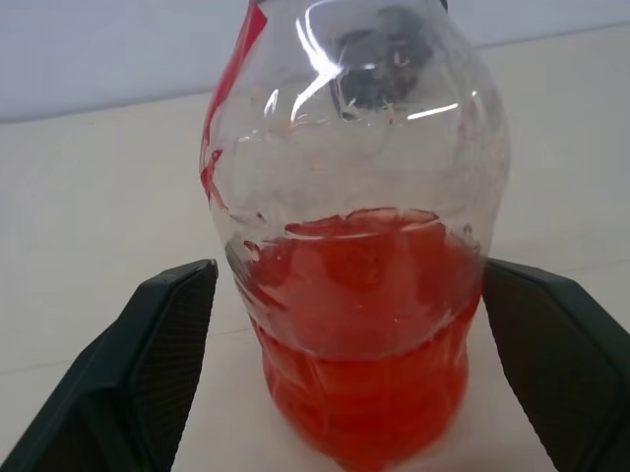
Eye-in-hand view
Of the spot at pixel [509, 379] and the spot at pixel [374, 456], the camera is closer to the spot at pixel [509, 379].
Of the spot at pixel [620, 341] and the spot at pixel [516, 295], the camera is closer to the spot at pixel [620, 341].
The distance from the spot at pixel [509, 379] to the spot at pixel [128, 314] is 8 cm.
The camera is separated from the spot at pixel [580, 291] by 7 cm.
